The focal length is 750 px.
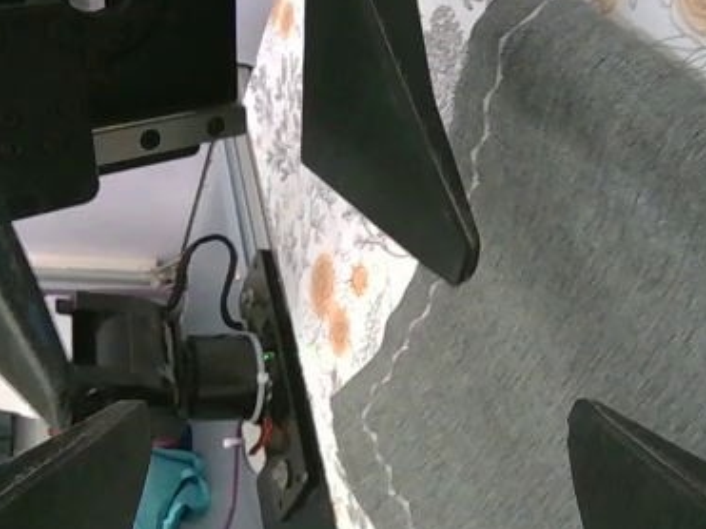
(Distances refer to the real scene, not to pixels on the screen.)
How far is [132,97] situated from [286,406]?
0.33 metres

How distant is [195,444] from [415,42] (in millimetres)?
638

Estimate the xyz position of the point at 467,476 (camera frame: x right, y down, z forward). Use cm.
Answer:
(4.6, 8.6, 29.6)

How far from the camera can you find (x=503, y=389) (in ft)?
0.92

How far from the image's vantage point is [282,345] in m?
0.52

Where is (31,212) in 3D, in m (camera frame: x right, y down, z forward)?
(-0.080, -0.013, 0.189)

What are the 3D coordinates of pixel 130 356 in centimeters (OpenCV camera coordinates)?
(-13.8, 5.8, 46.4)

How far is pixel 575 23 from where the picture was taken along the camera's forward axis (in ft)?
0.85

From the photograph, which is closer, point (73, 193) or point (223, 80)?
point (73, 193)

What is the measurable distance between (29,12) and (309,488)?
35.9 centimetres

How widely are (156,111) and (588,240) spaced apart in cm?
14.0

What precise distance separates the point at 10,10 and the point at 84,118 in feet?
0.10

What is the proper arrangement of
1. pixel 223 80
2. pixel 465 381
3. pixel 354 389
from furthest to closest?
pixel 354 389, pixel 465 381, pixel 223 80

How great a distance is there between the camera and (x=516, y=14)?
0.930 feet

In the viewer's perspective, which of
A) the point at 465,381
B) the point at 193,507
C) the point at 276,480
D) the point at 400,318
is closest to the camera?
the point at 465,381

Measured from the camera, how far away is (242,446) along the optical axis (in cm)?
60.6

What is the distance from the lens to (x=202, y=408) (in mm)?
497

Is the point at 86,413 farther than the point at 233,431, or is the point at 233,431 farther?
the point at 233,431

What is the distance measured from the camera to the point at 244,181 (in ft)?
2.13

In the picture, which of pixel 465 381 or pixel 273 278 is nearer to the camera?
pixel 465 381

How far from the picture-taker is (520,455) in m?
0.27

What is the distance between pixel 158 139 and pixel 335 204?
9.88 inches

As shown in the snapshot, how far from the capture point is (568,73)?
0.854ft
